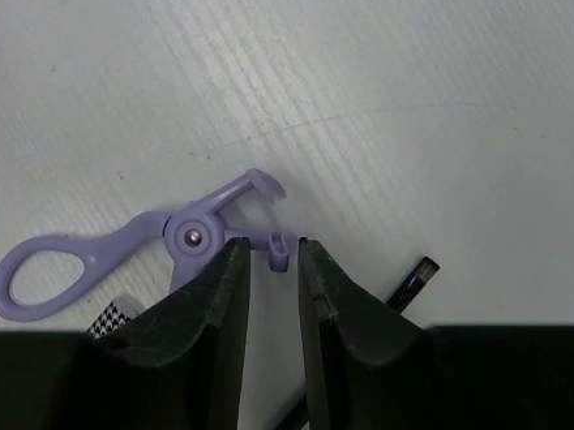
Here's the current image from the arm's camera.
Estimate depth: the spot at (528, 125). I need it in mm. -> approximately 172 millimeters
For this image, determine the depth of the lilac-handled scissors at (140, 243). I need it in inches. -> approximately 6.6 inches
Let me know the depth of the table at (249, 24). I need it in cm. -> approximately 16.5 centimeters
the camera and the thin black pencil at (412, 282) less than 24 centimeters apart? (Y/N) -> Y
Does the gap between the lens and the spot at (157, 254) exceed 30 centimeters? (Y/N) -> N
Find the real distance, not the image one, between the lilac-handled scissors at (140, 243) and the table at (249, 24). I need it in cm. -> approximately 8.0 centimeters
